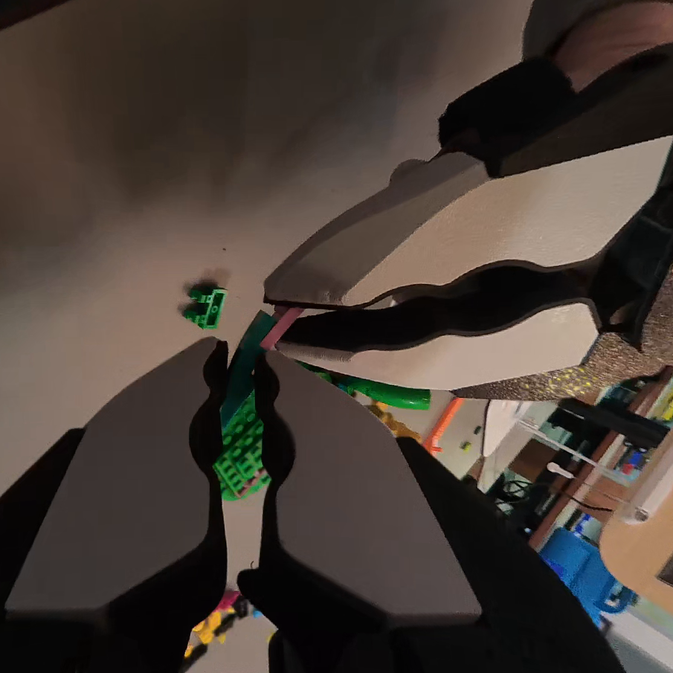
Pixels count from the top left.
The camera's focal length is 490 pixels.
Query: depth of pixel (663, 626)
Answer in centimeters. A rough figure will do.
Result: 377
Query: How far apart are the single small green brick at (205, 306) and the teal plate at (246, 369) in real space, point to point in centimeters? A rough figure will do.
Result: 6
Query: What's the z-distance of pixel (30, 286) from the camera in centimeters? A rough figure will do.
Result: 13
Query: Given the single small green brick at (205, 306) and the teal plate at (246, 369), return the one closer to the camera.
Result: teal plate
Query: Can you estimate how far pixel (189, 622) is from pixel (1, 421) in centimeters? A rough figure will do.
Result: 11
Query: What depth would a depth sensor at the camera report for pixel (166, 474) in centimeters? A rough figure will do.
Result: 8
